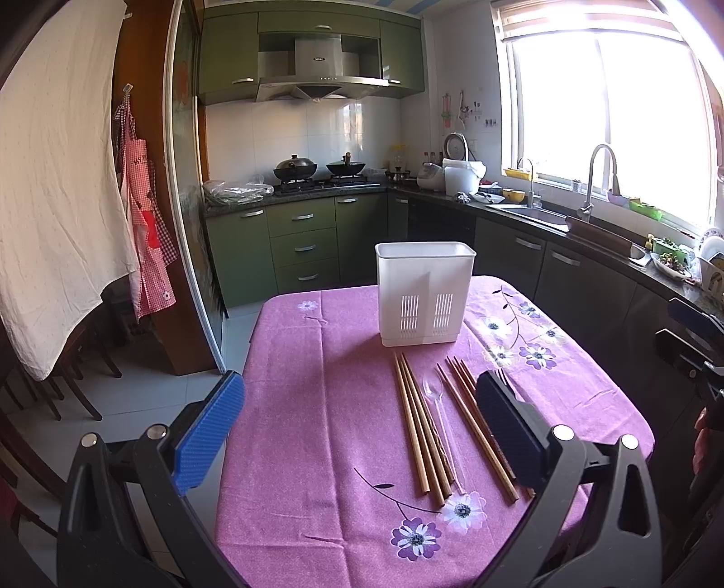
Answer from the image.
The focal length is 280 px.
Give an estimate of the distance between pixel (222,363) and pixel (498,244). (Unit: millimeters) 1498 mm.
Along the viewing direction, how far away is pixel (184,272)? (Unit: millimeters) 1073 mm.
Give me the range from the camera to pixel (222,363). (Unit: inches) 53.2 in.
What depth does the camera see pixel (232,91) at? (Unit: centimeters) 138.7 cm.
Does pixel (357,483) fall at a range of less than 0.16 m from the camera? No.
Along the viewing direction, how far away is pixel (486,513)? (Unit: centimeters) 19.4 cm.
